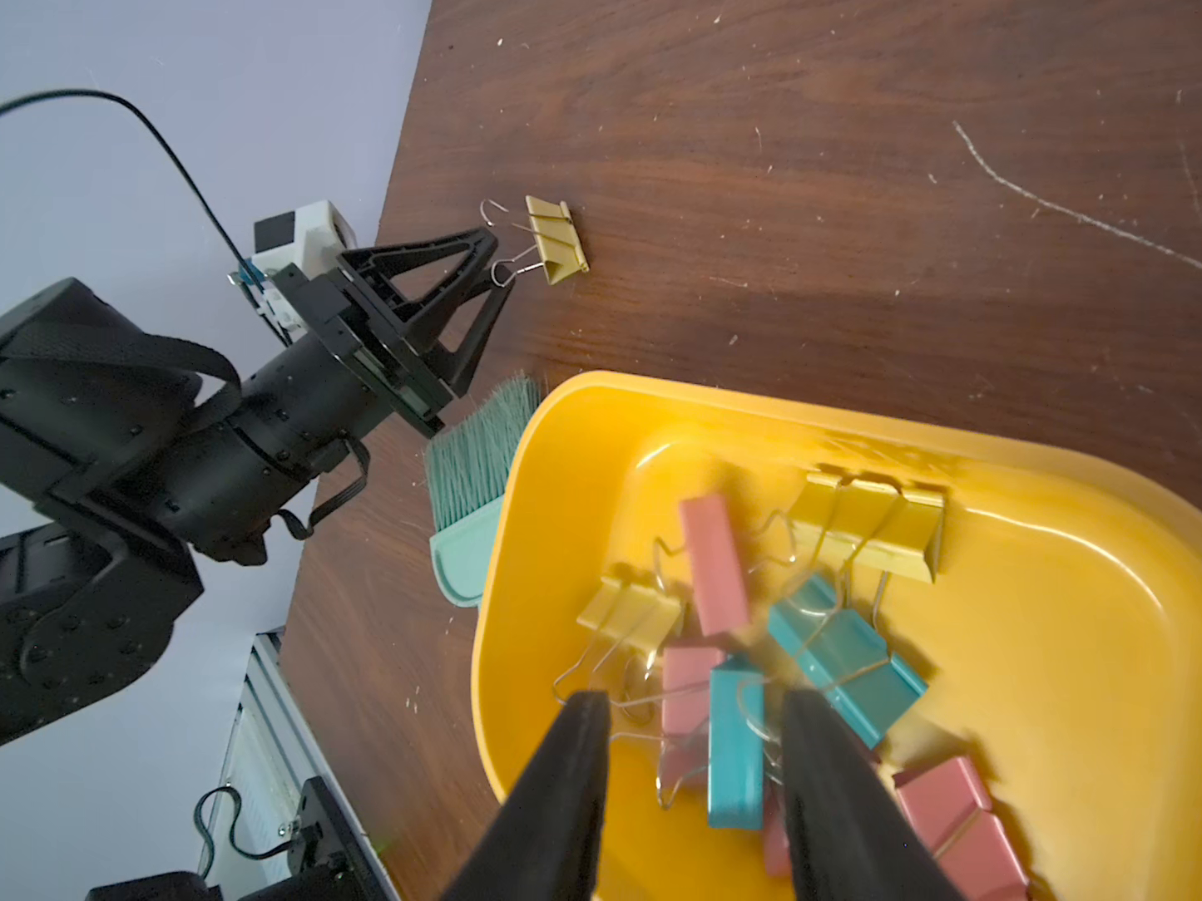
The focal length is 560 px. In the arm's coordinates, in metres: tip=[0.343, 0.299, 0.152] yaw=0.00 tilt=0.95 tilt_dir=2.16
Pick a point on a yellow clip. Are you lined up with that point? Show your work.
Yellow clip: pixel (873, 521)
Spot straight below the gripper: (897, 652)
Error right in the image ≈ -0.001 m
Error up in the image ≈ 0.041 m
Image right, in the arm's axes = (cos(yaw), sin(yaw)) = (cos(0.00), sin(0.00)) = (1.000, 0.000)
Image up, in the arm's axes = (-sin(yaw), cos(yaw)) = (0.000, 1.000)
Move = error right × image right + error up × image up = -0.001 × (1.000, 0.000) + 0.041 × (0.000, 1.000) = (-0.001, 0.041) m
New position = tip + move = (0.343, 0.299) + (-0.001, 0.041) = (0.342, 0.340) m
Distance to move = √((-0.001)² + 0.041²) = 0.041 m
Lined up (within 0.02 m)? 0.041 ≥ 0.02, so no
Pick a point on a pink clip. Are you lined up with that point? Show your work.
Pink clip: pixel (707, 529)
Spot straight below the gripper: (897, 652)
Error right in the image ≈ -0.069 m
Error up in the image ≈ 0.041 m
Image right, in the arm's axes = (cos(yaw), sin(yaw)) = (cos(0.00), sin(0.00)) = (1.000, 0.000)
Image up, in the arm's axes = (-sin(yaw), cos(yaw)) = (0.000, 1.000)
Move = error right × image right + error up × image up = -0.069 × (1.000, 0.000) + 0.041 × (0.000, 1.000) = (-0.069, 0.041) m
New position = tip + move = (0.343, 0.299) + (-0.069, 0.041) = (0.274, 0.340) m
Distance to move = √((-0.069)² + 0.041²) = 0.080 m
Lined up (within 0.02 m)? 0.080 ≥ 0.02, so no
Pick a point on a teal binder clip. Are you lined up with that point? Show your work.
Teal binder clip: pixel (829, 639)
Spot straight below the gripper: (897, 652)
Error right in the image ≈ -0.020 m
Error up in the image ≈ 0.004 m
Image right, in the arm's axes = (cos(yaw), sin(yaw)) = (cos(0.00), sin(0.00)) = (1.000, 0.000)
Image up, in the arm's axes = (-sin(yaw), cos(yaw)) = (0.000, 1.000)
Move = error right × image right + error up × image up = -0.020 × (1.000, 0.000) + 0.004 × (0.000, 1.000) = (-0.020, 0.004) m
New position = tip + move = (0.343, 0.299) + (-0.020, 0.004) = (0.323, 0.303) m
Distance to move = √((-0.020)² + 0.004²) = 0.02040 m
Lined up (within 0.02 m)? 0.02040 ≥ 0.02, so no
